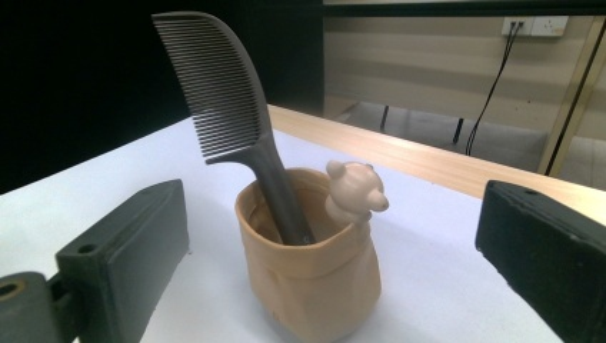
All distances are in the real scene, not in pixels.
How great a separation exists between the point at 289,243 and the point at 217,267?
8.9 cm

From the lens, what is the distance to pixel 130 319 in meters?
0.06

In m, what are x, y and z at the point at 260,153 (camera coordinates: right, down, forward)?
(-0.025, -0.010, 0.187)

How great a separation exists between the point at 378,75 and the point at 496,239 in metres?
1.53

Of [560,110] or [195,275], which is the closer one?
[195,275]

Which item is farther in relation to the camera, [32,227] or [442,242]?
[32,227]

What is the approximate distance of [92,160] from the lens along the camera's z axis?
43.4 centimetres

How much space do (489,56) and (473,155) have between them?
506mm

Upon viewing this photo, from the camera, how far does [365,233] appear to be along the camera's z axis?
0.536ft

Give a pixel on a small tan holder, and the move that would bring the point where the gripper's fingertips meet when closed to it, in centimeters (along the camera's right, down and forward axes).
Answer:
(310, 286), offset (-0.5, 5.1, 4.3)

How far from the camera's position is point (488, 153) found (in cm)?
146.8

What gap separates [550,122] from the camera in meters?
1.10

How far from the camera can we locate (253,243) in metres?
0.16

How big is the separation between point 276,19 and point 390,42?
588 mm

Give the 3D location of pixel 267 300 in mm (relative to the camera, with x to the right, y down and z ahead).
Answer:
(-20, 76, 182)

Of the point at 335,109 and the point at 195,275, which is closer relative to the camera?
the point at 195,275

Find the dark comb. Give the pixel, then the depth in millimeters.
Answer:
[230,129], 188 millimeters

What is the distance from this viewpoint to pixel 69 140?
0.64m

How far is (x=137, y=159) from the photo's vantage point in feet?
1.37
